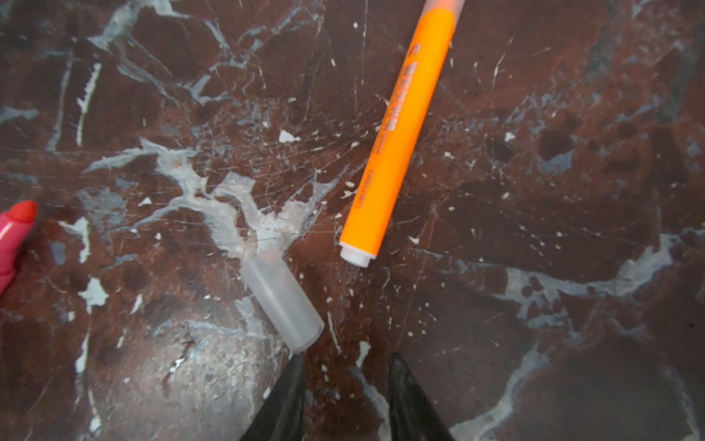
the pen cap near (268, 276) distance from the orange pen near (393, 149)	69 mm
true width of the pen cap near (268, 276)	17 mm
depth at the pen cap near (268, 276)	102 mm
